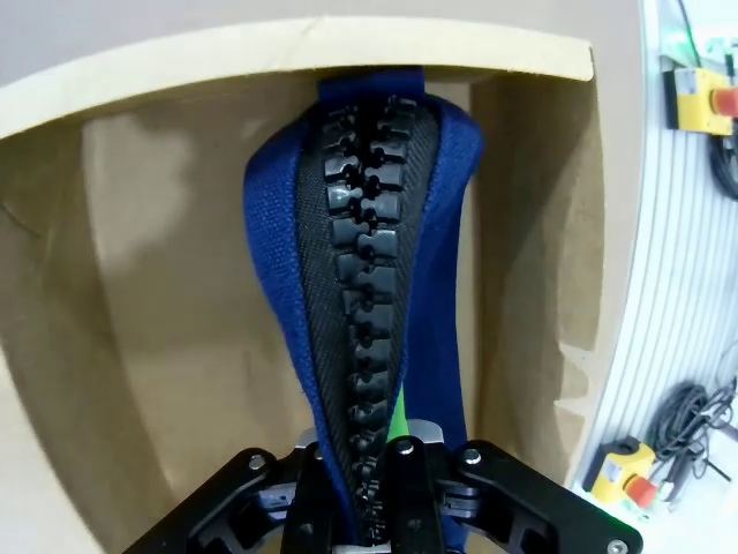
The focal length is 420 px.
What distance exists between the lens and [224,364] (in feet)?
0.608

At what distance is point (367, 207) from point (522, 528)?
0.278 feet

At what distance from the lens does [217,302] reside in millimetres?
178

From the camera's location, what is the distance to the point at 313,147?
93mm

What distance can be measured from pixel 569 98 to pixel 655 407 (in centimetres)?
58.1

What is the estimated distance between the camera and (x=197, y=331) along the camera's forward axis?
179 millimetres

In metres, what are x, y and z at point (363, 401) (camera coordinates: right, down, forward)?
(-0.001, 0.027, 0.093)

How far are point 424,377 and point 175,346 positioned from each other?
4.43 inches

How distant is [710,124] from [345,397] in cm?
50.5

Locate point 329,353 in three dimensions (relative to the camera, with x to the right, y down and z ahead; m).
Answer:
(-0.009, 0.016, 0.091)

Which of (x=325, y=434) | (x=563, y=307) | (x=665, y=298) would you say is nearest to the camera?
(x=325, y=434)

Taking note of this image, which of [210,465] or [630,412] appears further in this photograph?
[630,412]

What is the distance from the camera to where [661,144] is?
0.390 meters

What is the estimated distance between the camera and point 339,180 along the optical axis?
9.1cm

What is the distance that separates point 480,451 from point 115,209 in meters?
0.165

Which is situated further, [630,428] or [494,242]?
[630,428]

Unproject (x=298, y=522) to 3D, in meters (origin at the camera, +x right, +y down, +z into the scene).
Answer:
(-0.016, 0.053, 0.081)

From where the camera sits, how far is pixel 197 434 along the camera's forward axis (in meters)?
0.191

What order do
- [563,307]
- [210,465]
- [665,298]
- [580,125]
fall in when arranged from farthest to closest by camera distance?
[665,298], [210,465], [563,307], [580,125]

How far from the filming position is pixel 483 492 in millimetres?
94

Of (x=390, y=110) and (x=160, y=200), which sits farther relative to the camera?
(x=160, y=200)

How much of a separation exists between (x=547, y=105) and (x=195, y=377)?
0.188 metres

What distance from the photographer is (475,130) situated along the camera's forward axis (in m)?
0.107
